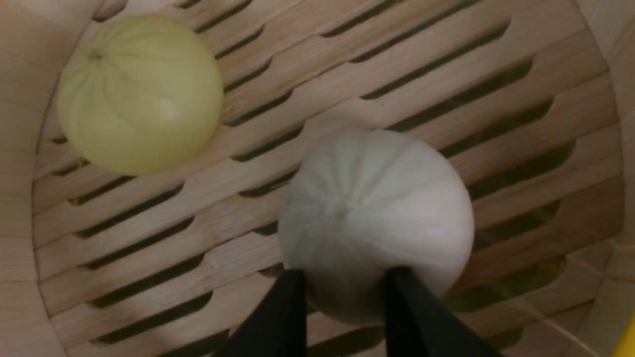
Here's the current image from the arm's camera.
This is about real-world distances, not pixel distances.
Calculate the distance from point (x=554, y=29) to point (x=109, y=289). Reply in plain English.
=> Somewhere around 0.19 meters.
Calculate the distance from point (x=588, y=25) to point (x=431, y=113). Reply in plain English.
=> Somewhere around 0.06 meters.
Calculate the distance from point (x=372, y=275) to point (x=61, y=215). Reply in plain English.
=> Somewhere around 0.14 meters.
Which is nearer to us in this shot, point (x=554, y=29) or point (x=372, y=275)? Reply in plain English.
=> Point (x=372, y=275) is nearer.
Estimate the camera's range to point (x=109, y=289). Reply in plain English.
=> Its depth is about 0.18 meters.
